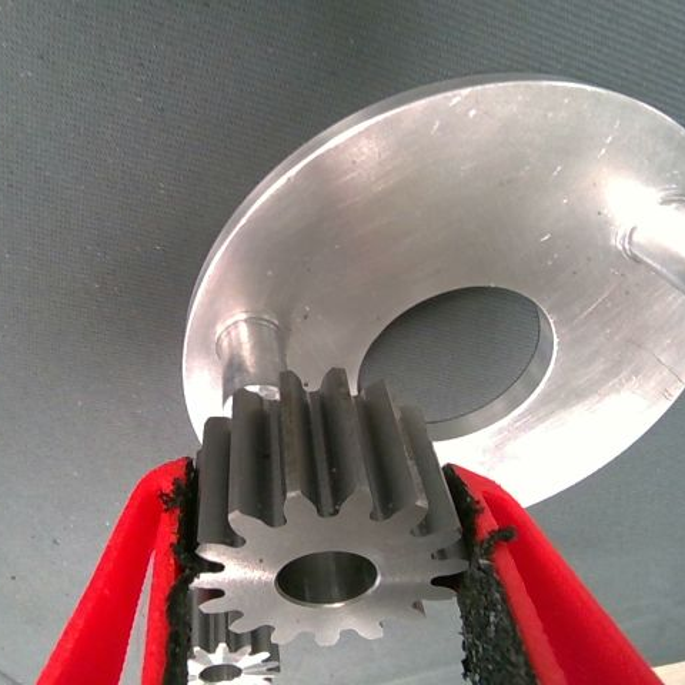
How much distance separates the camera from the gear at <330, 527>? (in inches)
2.9 in

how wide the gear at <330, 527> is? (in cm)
3.6 cm

